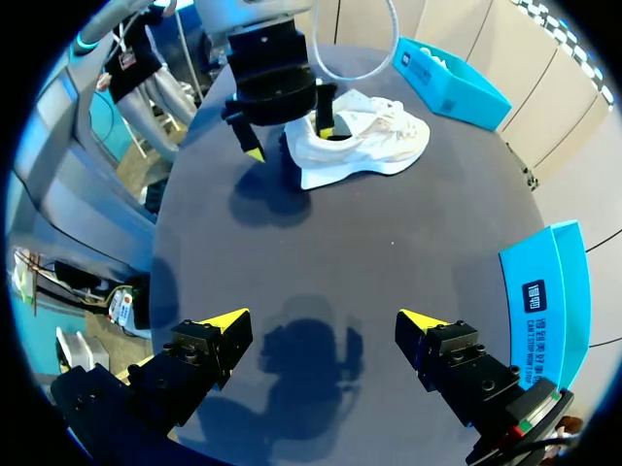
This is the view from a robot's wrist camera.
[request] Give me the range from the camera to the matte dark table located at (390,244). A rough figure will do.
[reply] around 0.29 meters
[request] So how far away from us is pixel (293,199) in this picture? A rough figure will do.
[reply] around 0.31 meters
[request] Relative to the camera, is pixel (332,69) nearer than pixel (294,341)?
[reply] no
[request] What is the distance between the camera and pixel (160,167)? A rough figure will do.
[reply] around 1.23 meters
